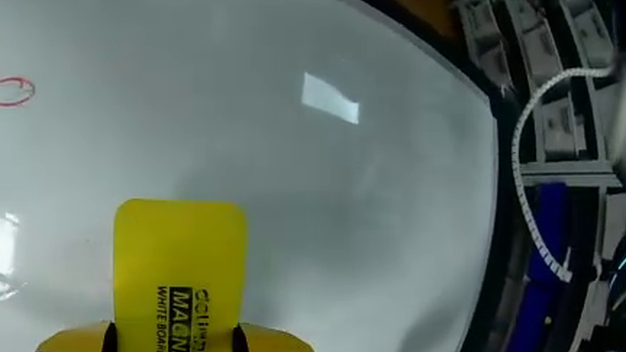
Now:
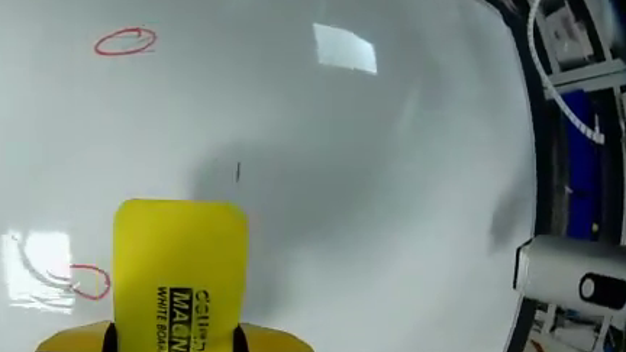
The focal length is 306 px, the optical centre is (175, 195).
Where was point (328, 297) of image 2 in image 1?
out of view
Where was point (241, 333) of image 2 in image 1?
on the gripper
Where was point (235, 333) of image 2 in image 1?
on the gripper
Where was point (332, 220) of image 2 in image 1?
hidden
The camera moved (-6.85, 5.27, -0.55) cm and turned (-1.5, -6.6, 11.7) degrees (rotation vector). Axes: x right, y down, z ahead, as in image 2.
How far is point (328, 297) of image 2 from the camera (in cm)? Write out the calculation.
Match in image 1: out of view, so can't triangulate
Depth ≈ 18.6 cm
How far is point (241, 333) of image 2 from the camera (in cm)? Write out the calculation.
Match in image 1: it moves with the camera, so can't triangulate
Depth ≈ 9.8 cm
